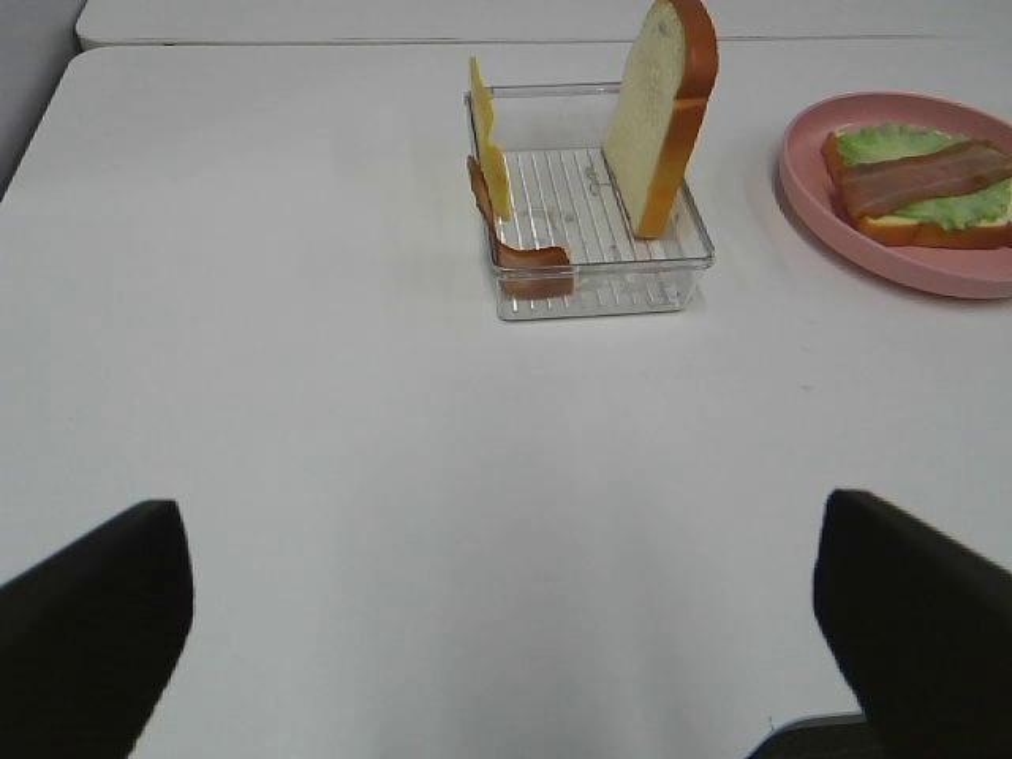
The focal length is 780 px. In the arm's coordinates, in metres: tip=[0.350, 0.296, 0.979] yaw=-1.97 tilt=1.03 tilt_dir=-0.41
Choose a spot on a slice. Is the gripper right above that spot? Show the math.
Slice: pixel (669, 75)
Where the gripper would land: below the picture
Offset right in the picture ≈ 0.106 m
Offset up in the picture ≈ 0.366 m
Picture right, in the arm's axes = (cos(yaw), sin(yaw)) = (cos(-1.97), sin(-1.97)) = (-0.389, -0.921)
Picture up, in the arm's axes = (-sin(yaw), cos(yaw)) = (0.921, -0.389)
Move = offset right * picture right + offset up * picture up = 0.106 * (-0.389, -0.921) + 0.366 * (0.921, -0.389) = (0.296, -0.240) m
Goal = tip + move = (0.350, 0.296) + (0.296, -0.240) = (0.646, 0.056) m
Length of the move = sqrt(0.296^2 + (-0.240)^2) = 0.381 m
Lined up (within 0.02 m)? 0.381 >= 0.02, so no
